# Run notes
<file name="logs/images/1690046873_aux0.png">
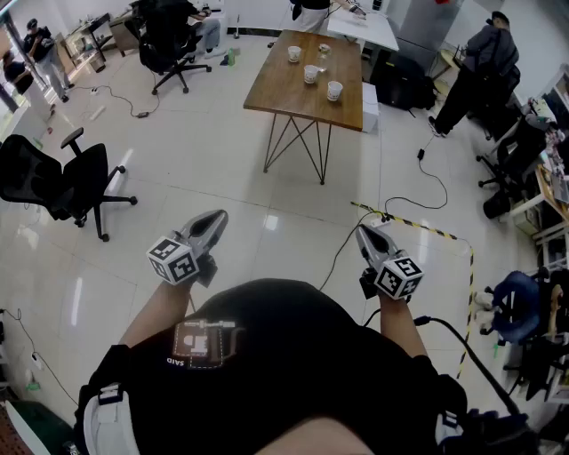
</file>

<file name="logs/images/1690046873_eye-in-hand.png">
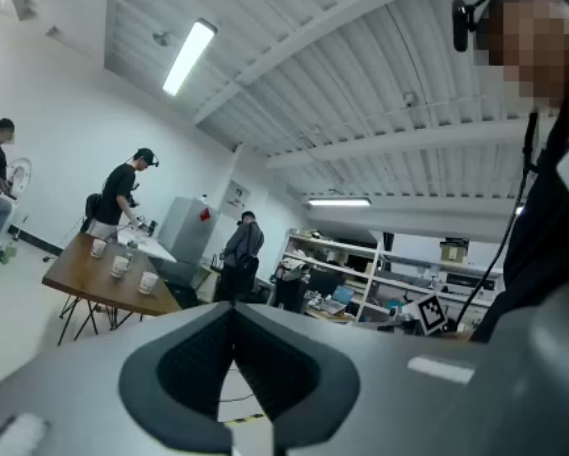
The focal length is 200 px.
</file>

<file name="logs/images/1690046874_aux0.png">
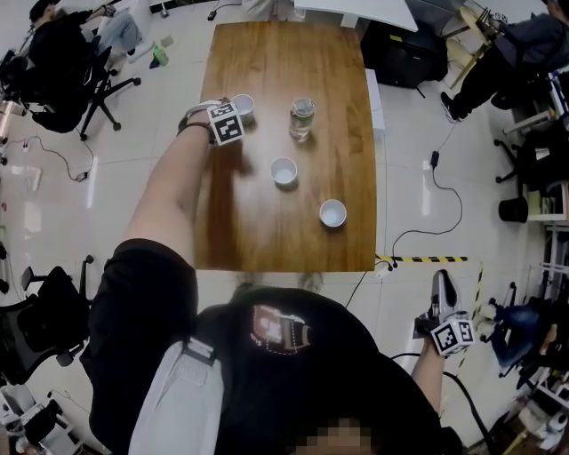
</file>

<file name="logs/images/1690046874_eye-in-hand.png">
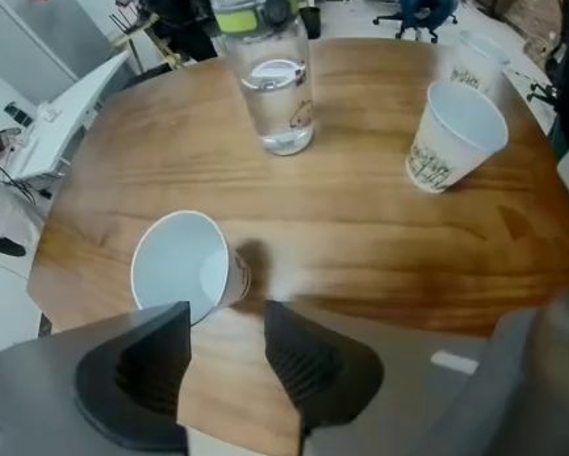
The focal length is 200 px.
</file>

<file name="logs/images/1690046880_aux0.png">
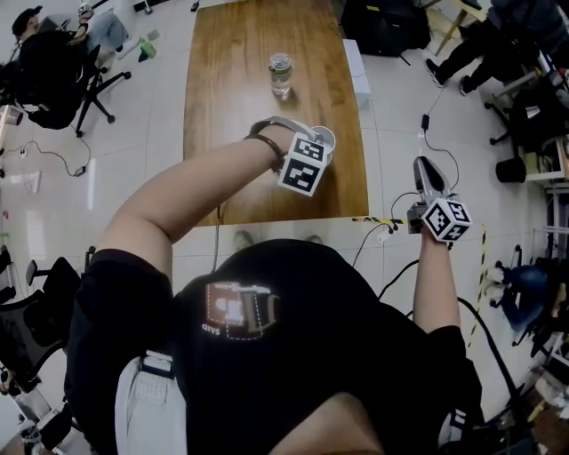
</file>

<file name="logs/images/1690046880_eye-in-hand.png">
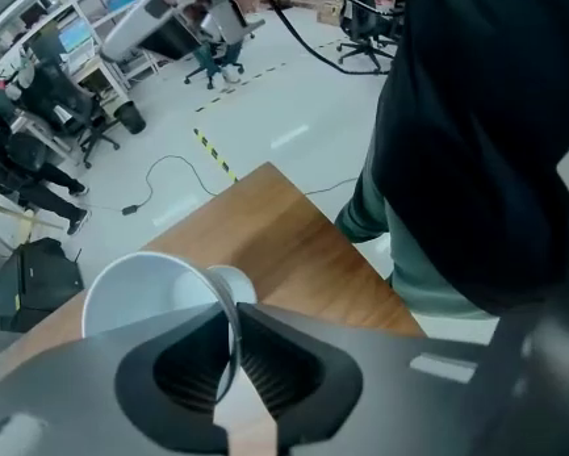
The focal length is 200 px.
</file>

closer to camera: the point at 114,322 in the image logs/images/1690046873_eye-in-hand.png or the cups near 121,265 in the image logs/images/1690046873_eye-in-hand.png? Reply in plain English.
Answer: Of the two, the point at 114,322 in the image logs/images/1690046873_eye-in-hand.png and the cups near 121,265 in the image logs/images/1690046873_eye-in-hand.png, the one nearest the camera is the cups near 121,265 in the image logs/images/1690046873_eye-in-hand.png.
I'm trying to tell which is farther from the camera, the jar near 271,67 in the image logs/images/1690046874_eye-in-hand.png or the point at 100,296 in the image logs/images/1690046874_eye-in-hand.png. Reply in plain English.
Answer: Between the point at 100,296 in the image logs/images/1690046874_eye-in-hand.png and the jar near 271,67 in the image logs/images/1690046874_eye-in-hand.png, the one that lies farther from the camera is the point at 100,296 in the image logs/images/1690046874_eye-in-hand.png.
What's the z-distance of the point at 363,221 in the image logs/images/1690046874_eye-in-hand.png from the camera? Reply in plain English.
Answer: Relative to the camera, the point at 363,221 in the image logs/images/1690046874_eye-in-hand.png sits at a depth of 0.20 m.
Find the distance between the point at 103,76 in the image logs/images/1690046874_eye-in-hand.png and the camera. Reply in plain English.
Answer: Relative to the camera, the point at 103,76 in the image logs/images/1690046874_eye-in-hand.png sits at a depth of 0.40 m.
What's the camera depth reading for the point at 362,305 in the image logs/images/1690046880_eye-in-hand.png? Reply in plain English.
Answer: The depth of the point at 362,305 in the image logs/images/1690046880_eye-in-hand.png is 0.27 m.
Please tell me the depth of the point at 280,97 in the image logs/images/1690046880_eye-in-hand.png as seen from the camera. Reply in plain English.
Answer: The photo places the point at 280,97 in the image logs/images/1690046880_eye-in-hand.png at a depth of 1.48 m.
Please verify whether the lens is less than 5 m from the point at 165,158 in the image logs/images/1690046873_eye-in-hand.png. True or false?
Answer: true
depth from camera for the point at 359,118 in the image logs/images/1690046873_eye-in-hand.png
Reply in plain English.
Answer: Relative to the camera, the point at 359,118 in the image logs/images/1690046873_eye-in-hand.png sits at a depth of 2.09 m.
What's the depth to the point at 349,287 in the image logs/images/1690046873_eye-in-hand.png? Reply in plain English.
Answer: In camera coordinates, the point at 349,287 in the image logs/images/1690046873_eye-in-hand.png has a depth of 3.15 m.
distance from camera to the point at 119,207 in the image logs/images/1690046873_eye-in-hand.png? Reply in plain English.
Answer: The point at 119,207 in the image logs/images/1690046873_eye-in-hand.png sits 1.55 m from the camera.
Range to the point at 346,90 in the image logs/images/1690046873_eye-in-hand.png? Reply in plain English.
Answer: From where the picture was taken, the point at 346,90 in the image logs/images/1690046873_eye-in-hand.png is about 1.77 m away.
